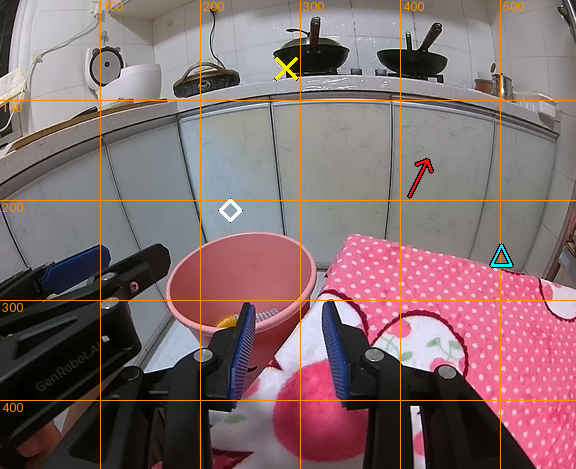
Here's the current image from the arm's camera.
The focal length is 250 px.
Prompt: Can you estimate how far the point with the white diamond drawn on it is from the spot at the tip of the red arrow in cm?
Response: 76.6 cm

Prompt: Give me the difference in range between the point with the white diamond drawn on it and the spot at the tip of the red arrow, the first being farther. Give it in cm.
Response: 27.8 cm

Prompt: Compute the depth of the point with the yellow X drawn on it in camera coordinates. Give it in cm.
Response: 87.3 cm

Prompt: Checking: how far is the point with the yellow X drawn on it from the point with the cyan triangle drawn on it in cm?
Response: 122.1 cm

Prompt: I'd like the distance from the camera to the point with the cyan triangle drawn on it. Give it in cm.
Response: 78.9 cm

